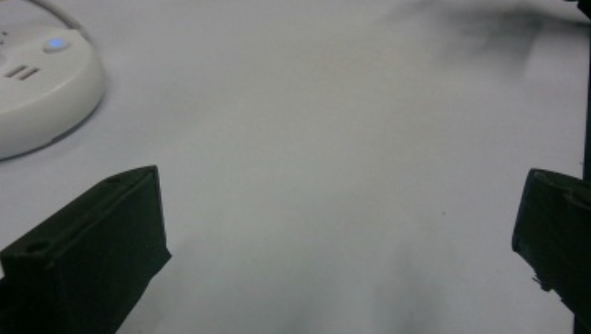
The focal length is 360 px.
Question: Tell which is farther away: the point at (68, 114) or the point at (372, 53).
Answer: The point at (372, 53)

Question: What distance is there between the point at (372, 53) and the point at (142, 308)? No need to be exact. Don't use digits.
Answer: Twenty-five centimetres

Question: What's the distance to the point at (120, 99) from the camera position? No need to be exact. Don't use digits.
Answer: Twenty-four centimetres

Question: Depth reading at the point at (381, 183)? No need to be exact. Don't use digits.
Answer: Nineteen centimetres

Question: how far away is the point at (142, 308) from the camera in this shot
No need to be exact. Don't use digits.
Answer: Fourteen centimetres

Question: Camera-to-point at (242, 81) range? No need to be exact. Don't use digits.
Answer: Twenty-six centimetres

